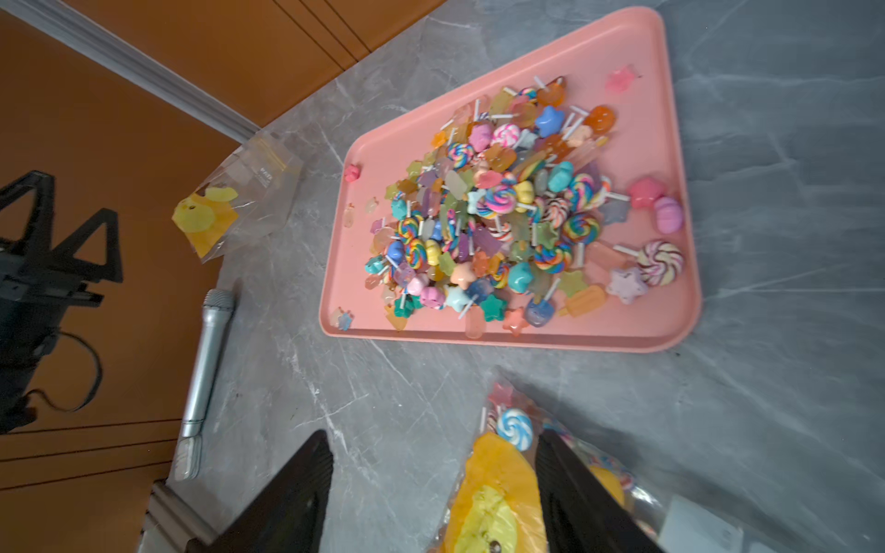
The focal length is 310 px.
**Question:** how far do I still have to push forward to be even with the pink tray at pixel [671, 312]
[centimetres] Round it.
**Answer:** 11 cm

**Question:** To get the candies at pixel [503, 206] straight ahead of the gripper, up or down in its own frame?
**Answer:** Up

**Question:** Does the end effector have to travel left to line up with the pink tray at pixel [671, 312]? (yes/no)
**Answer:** No

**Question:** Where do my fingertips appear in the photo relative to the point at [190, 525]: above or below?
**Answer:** Above

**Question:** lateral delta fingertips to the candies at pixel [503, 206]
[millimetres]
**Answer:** 54 mm to the right

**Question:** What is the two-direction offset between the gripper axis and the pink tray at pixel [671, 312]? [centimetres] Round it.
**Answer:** 16 cm to the right and 3 cm down

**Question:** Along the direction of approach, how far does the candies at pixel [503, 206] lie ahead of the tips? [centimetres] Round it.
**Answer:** 18 cm

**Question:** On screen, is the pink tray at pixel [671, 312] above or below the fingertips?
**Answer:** Above

